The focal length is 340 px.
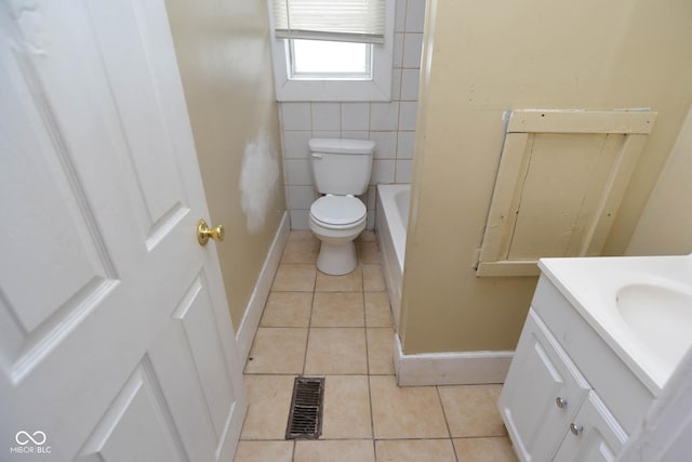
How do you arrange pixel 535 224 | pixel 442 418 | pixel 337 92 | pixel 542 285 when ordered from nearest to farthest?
pixel 542 285 → pixel 535 224 → pixel 442 418 → pixel 337 92

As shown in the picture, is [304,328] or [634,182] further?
[304,328]

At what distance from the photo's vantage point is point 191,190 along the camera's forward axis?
844mm

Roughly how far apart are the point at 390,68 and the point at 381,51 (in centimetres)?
11

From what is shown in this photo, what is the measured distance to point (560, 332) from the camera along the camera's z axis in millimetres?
864

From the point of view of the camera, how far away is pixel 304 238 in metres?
2.58

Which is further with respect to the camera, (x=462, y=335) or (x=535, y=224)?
(x=462, y=335)

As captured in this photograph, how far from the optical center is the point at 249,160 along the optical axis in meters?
1.68

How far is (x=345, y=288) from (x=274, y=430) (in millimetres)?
918

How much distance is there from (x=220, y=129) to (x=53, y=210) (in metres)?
0.96

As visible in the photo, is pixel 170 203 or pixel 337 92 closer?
pixel 170 203

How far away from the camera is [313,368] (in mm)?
1564

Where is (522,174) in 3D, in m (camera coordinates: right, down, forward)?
(0.54, -0.17, 1.05)

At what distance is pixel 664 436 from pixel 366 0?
2.24m

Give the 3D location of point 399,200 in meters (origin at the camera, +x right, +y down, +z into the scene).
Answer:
(0.37, -0.21, 2.39)

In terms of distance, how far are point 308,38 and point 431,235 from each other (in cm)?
154

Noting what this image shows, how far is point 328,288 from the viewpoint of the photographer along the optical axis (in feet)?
6.83

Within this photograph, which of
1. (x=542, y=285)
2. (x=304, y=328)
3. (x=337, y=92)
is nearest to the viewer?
(x=542, y=285)

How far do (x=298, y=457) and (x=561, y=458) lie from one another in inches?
32.7

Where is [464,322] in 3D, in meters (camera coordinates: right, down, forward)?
(0.47, 0.36, 1.36)

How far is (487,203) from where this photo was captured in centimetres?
111

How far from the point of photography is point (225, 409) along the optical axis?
1121 millimetres

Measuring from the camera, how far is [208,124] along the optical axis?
122cm
